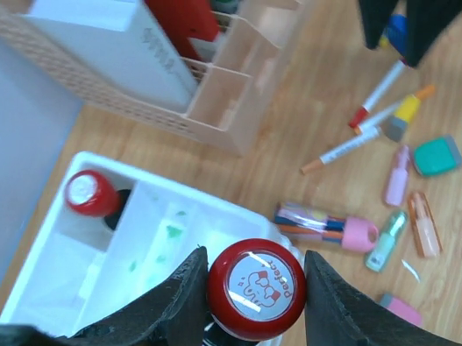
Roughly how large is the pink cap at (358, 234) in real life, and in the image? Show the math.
Physical size ≈ 4.3 cm
Opposite edges: (343, 231), (376, 238)
Size in the image = √((376 − 343)² + (238 − 231)²) = 34 px
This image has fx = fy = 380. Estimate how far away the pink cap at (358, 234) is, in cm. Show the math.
Distance from the camera = focal length × physical size ÷ size in the image = 380 × 4.3 ÷ 34 = 48.1 cm
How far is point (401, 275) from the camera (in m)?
0.477
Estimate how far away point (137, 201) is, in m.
0.301
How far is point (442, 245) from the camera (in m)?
0.474
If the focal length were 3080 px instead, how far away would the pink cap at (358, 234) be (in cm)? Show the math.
Distance from the camera = focal length × physical size ÷ size in the image = 3080 × 4.3 ÷ 34 = 389.5 cm
